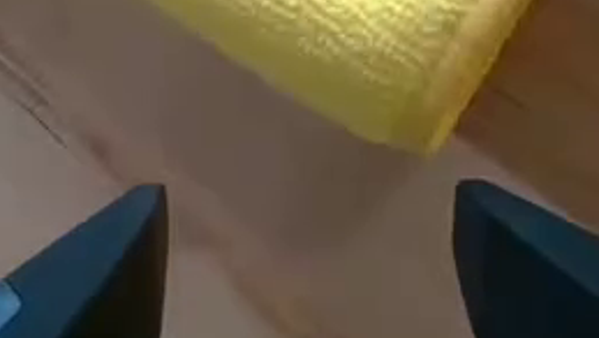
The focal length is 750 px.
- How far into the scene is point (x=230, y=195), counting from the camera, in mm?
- 153 millimeters.
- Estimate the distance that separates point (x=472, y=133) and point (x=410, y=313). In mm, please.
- 35 millimeters.
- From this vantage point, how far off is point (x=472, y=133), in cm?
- 13.7 centimeters.
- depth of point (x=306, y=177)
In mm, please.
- 148 millimeters.
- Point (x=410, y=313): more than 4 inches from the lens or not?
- Yes.
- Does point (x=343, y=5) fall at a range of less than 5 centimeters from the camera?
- No.
